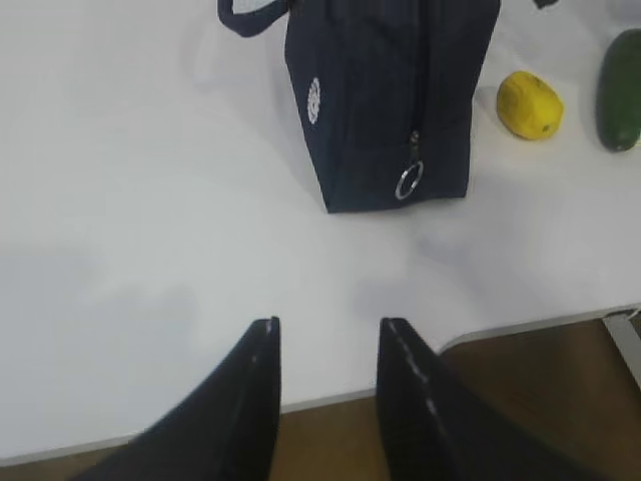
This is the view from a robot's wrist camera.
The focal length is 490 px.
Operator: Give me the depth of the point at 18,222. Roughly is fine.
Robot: about 396 millimetres
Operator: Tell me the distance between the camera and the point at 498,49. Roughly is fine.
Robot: about 533 millimetres
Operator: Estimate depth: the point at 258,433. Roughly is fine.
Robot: about 88 millimetres
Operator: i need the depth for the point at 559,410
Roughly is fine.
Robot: about 917 millimetres
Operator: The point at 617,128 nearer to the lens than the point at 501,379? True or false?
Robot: true
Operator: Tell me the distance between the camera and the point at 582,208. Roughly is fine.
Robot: about 416 millimetres
